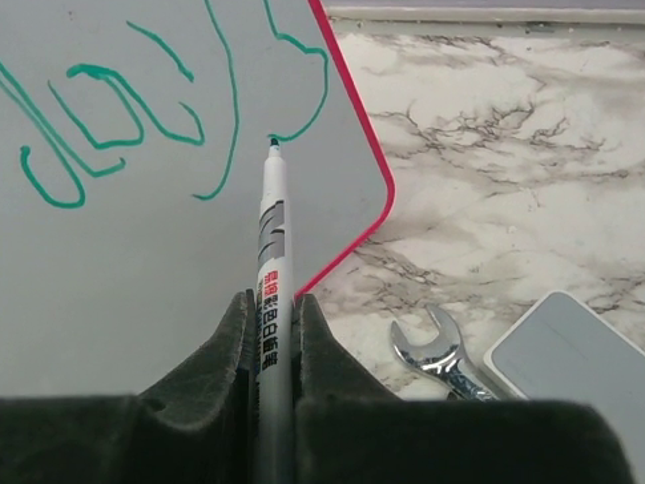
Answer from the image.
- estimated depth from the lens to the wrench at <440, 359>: 32.8 cm.
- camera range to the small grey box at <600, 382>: 29.3 cm.
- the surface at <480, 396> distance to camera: 31.6 cm.
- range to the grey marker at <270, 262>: 14.8 cm.
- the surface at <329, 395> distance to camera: 8.1 cm.
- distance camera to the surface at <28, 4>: 19.0 cm.
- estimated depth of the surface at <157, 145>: 24.2 cm.
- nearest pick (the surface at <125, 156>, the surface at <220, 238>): The surface at <125, 156>.
